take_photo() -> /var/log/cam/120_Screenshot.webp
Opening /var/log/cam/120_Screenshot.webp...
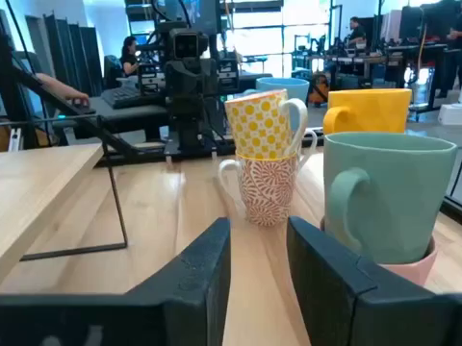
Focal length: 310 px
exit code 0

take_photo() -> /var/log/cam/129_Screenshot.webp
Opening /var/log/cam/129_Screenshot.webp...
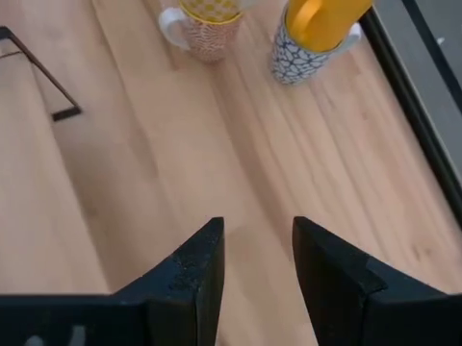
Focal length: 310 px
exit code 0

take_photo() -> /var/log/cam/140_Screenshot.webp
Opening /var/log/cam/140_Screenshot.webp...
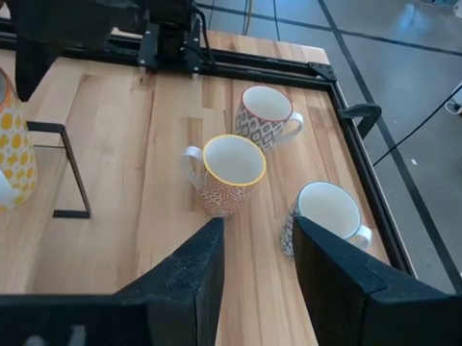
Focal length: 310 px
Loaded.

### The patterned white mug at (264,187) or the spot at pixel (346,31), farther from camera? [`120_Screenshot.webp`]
spot at pixel (346,31)

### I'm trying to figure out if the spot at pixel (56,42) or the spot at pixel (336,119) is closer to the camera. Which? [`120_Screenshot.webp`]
spot at pixel (336,119)

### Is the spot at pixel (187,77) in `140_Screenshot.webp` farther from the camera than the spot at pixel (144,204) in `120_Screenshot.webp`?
yes

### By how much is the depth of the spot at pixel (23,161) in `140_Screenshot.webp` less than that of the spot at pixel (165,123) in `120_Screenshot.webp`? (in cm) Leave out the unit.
82.8

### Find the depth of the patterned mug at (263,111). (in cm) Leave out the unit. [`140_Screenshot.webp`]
50.9

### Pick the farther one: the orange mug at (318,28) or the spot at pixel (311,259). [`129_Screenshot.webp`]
orange mug at (318,28)

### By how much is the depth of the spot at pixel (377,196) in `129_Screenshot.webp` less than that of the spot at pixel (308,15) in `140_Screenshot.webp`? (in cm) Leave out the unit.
254.5

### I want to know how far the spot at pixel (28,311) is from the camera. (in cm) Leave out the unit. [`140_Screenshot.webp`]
3.5

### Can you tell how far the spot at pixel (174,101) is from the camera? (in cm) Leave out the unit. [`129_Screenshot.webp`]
45.1

